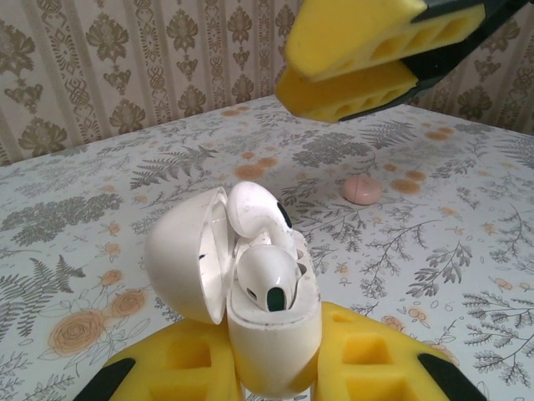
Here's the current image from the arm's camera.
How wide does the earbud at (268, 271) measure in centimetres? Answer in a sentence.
A gripper closing on the earbud at (268, 271) needs an opening of about 1.3 centimetres.
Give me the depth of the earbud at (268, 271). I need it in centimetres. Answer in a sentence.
The camera is separated from the earbud at (268, 271) by 6.5 centimetres.
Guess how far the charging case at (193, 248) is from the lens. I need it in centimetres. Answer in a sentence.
The z-distance from the camera to the charging case at (193, 248) is 6.1 centimetres.
